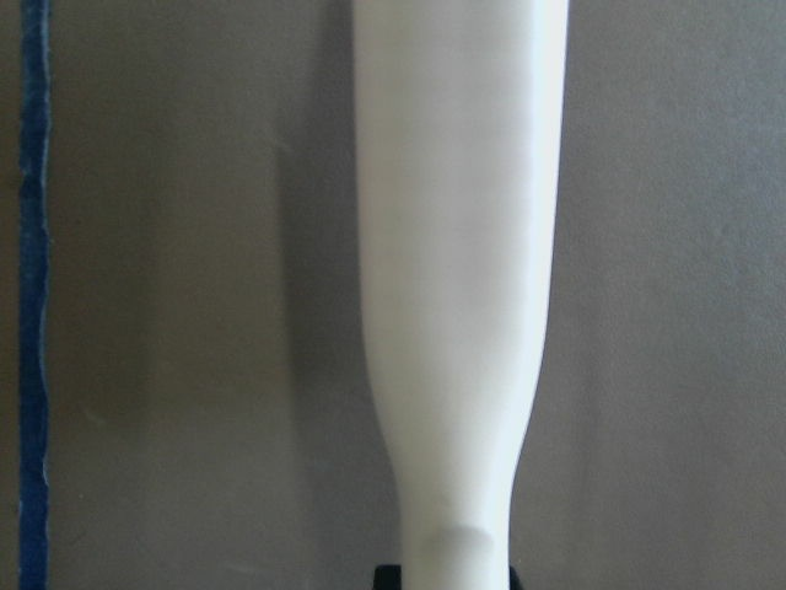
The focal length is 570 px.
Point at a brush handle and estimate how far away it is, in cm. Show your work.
Position in the image: (459, 76)
Endpoints: (362, 295), (548, 295)
Size in pixels = 548 - 362 = 186 px
Physical size ~ 4.1 cm
Depth = focal length * physical size / size in pixels = 570 * 4.1 / 186 = 12.6 cm
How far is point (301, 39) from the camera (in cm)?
17.9
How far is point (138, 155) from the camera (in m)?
0.182
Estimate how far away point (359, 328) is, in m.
0.189
